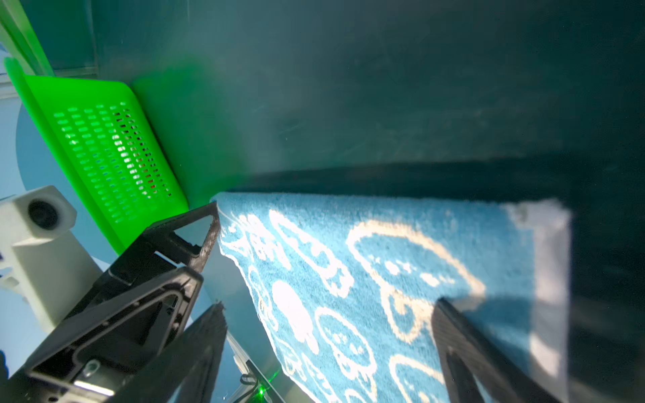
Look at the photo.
planar gripper move to the blue towel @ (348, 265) (cm; use signs: + is right and down): [+1.3, -0.5]
the green basket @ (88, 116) horizontal side vs hand: left
hand-cam up/down offset from the tool axis to the green basket (cm; count down as positive): -4.1
